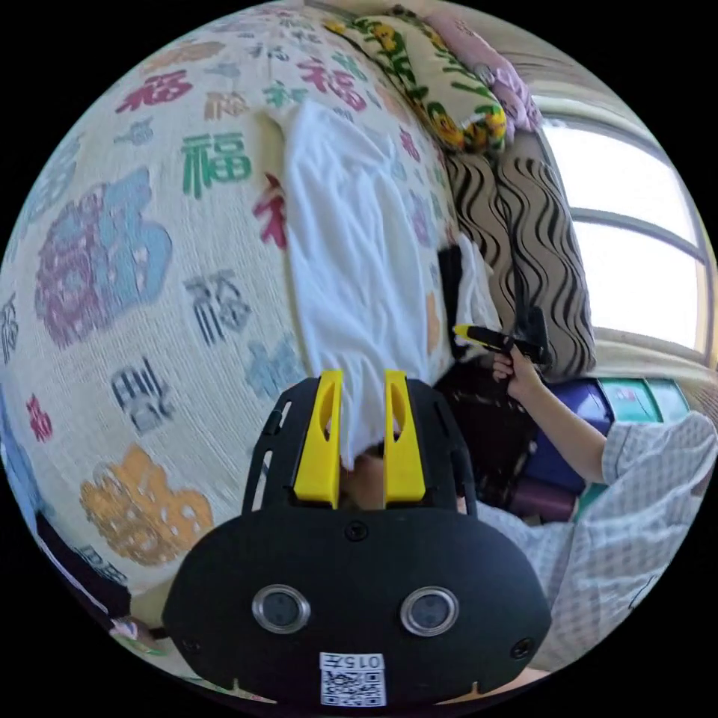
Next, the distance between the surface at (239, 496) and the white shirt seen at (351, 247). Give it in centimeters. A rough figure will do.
40 centimeters
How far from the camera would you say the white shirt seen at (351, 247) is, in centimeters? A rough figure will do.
31 centimeters
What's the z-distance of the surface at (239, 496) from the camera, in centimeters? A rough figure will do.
22 centimeters
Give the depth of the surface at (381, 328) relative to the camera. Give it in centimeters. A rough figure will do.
39 centimeters
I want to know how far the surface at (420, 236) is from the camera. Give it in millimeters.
472 millimeters
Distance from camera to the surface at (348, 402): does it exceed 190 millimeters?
yes
